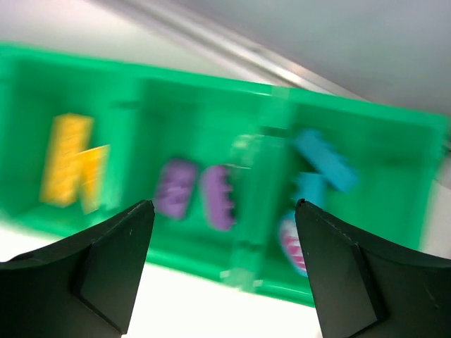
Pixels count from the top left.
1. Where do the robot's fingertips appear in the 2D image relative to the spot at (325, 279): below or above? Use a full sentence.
In the 2D image, the robot's fingertips are above the spot at (325, 279).
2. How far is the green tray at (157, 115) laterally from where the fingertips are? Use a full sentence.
For the fingers to line up with the green tray at (157, 115), the hand should shift 0.064 m to the left.
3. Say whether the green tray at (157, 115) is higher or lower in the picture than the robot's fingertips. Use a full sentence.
The green tray at (157, 115) is higher in the picture.
